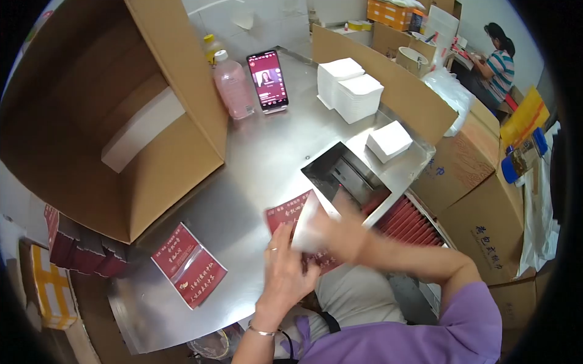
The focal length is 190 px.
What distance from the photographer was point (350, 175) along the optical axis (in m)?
0.57

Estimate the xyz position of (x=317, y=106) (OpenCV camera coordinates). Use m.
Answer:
(0.074, -0.213, 0.498)

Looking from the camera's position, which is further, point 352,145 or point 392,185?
point 352,145

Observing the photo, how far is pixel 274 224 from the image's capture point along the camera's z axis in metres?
0.36

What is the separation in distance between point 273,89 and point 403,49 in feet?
1.39

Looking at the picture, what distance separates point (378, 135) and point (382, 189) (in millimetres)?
135

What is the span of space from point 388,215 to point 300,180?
24.2cm

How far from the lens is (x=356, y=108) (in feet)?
1.35

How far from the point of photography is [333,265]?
32.1cm

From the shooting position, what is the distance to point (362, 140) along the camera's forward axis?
440 mm

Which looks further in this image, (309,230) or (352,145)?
(352,145)

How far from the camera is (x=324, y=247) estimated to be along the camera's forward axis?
0.876ft

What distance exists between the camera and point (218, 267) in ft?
1.06

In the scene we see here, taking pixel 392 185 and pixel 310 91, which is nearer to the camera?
pixel 392 185

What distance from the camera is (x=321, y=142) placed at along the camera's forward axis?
441mm

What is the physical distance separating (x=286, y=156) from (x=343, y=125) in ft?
0.57

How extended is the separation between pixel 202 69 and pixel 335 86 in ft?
1.04

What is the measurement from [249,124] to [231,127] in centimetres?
5.8

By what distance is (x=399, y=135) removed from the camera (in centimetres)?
38.4

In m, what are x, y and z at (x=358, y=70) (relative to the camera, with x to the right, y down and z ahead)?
(0.176, -0.281, 0.395)

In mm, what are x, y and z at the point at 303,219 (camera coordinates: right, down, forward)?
(18, 59, 293)
